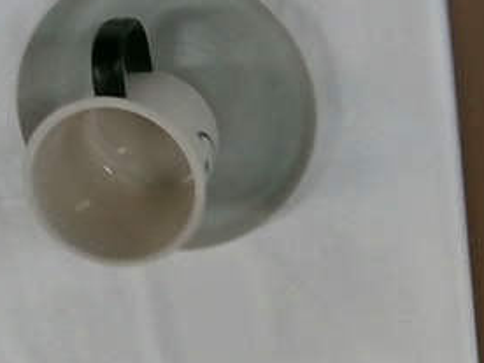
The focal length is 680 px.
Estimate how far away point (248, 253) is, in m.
0.47
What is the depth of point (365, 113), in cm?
43.5
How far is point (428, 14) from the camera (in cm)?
41.3
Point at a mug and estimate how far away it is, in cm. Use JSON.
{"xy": [120, 163], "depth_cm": 44.2}
